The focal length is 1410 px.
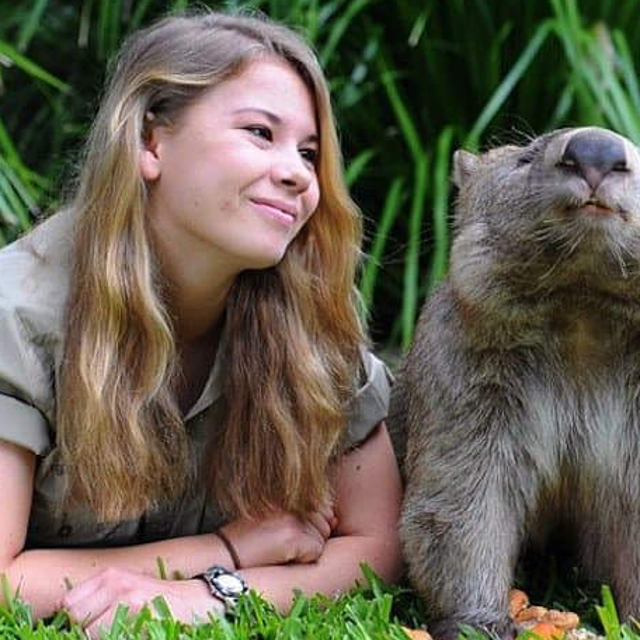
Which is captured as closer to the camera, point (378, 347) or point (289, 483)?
point (289, 483)

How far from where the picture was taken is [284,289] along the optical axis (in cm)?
335

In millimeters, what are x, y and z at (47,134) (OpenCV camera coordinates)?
(-1290, -879, 6668)

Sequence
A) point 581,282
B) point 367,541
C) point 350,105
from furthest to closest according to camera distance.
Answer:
point 350,105
point 367,541
point 581,282

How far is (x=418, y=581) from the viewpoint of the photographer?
302cm

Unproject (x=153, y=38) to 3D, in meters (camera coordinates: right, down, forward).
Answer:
(-0.39, -0.66, 3.29)

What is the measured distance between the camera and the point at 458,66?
20.0ft

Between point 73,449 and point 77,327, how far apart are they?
26 centimetres

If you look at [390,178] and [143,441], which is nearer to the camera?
[143,441]

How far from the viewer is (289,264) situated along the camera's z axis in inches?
133

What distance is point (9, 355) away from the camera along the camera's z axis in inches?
117

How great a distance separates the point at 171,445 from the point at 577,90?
115 inches

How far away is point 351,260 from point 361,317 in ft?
0.79

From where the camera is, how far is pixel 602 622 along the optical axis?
2.91 m

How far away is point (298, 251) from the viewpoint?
11.2ft

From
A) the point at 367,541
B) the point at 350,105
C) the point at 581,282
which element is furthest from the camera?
the point at 350,105

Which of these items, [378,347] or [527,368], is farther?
[378,347]

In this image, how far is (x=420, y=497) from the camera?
9.97 ft

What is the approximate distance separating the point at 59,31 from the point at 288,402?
3990 millimetres

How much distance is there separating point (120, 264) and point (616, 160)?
3.59 feet

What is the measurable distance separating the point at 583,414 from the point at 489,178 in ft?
1.77

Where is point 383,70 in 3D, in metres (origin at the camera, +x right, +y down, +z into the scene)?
(0.26, -1.02, 5.76)

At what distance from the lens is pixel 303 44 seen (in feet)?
11.0
